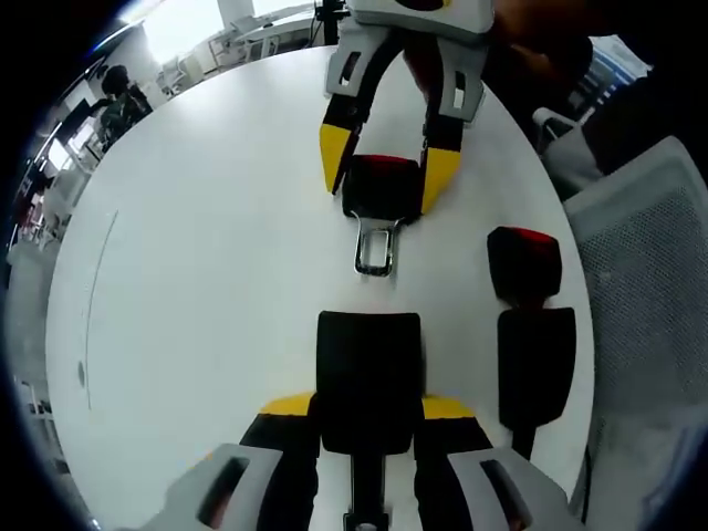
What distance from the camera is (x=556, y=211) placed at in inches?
6.60

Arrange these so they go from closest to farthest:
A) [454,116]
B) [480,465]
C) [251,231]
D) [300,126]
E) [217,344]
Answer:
[480,465] < [454,116] < [217,344] < [251,231] < [300,126]

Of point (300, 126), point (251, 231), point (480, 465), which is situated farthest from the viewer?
point (300, 126)

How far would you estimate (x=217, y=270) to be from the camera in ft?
0.494

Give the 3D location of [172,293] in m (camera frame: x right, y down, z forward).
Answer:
(-0.159, 0.011, 0.145)

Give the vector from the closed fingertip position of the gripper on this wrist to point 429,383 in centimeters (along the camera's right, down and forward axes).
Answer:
(3.6, 0.4, 1.4)

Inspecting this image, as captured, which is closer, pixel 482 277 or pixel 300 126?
pixel 482 277

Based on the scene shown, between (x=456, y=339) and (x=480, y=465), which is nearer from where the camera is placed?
(x=480, y=465)

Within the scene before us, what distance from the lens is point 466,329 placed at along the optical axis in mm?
139

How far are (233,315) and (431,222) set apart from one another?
0.503ft

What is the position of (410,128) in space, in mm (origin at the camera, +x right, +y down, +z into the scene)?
(45, -149, 192)

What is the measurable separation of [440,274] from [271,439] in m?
0.133

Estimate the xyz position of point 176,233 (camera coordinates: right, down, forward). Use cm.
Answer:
(-17.3, -4.3, 16.1)

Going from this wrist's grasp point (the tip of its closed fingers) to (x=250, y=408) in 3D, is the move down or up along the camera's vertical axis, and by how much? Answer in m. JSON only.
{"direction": "down", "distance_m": 0.025}

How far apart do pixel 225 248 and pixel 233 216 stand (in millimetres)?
29

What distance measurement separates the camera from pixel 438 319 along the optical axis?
0.141 meters

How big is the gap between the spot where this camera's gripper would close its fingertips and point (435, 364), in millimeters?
44

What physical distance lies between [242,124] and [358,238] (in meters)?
0.216

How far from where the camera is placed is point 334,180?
0.146 metres

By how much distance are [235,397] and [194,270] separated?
0.103 m

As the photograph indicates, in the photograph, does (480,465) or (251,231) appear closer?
(480,465)

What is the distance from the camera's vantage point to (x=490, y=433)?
0.383ft

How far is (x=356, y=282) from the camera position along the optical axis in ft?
0.485

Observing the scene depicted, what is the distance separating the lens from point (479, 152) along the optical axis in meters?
0.185

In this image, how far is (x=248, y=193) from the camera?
17.0 centimetres

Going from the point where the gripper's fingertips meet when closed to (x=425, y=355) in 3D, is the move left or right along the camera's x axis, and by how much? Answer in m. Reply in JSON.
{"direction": "right", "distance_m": 0.033}

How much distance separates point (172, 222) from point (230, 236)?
0.086 m
